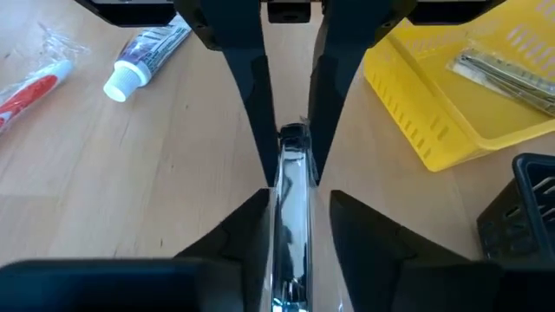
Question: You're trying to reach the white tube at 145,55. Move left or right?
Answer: left

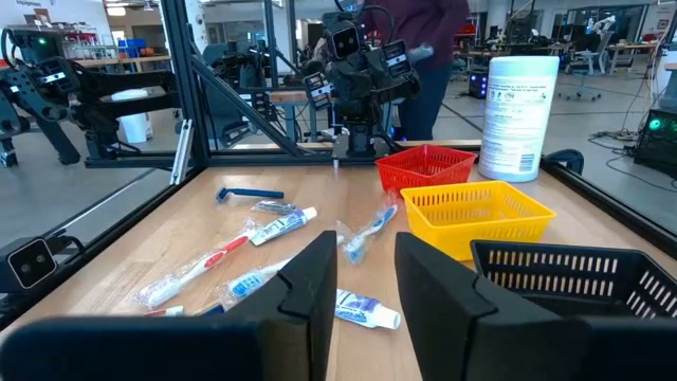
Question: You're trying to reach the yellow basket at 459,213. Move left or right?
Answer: right

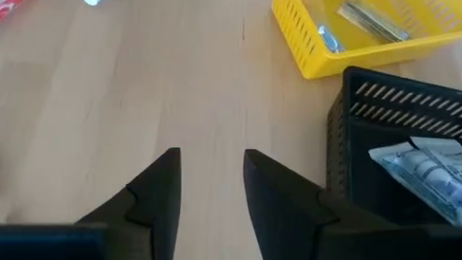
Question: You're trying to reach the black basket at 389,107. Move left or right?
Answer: right

